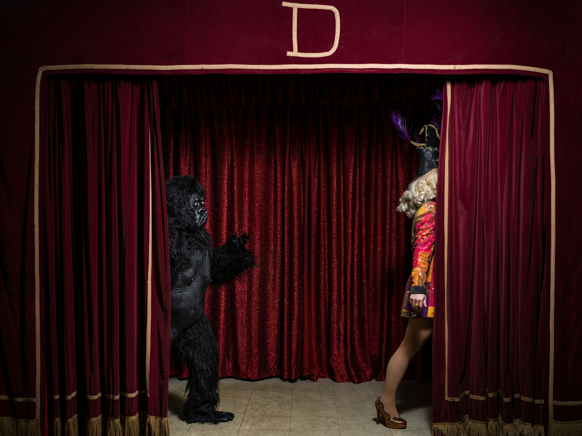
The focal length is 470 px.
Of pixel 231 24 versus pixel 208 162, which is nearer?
pixel 231 24

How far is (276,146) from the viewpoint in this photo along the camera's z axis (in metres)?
3.36

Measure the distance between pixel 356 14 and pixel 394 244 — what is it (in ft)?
5.58

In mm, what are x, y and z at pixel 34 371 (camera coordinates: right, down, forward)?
(-1218, 730, 2230)

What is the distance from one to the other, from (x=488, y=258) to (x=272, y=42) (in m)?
1.46

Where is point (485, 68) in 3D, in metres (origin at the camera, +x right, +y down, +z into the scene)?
(0.92, -0.71, 2.22)

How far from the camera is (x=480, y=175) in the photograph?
7.51 feet

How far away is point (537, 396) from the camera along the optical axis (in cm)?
229

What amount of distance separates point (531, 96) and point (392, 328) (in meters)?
1.82

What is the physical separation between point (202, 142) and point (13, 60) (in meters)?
1.34

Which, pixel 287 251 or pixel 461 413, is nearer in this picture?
pixel 461 413

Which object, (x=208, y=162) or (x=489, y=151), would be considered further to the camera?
(x=208, y=162)

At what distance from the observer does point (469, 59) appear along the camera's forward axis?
222 cm

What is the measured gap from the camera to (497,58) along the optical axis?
2.23m

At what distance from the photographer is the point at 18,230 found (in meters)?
2.25

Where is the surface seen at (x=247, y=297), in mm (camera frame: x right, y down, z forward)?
(-315, 576, 3385)

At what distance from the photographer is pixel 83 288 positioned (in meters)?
2.28

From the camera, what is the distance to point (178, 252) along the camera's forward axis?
8.28 ft

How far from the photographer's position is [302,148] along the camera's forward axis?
3373 millimetres

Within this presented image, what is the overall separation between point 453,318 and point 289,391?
138 centimetres

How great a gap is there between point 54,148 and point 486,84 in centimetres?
213
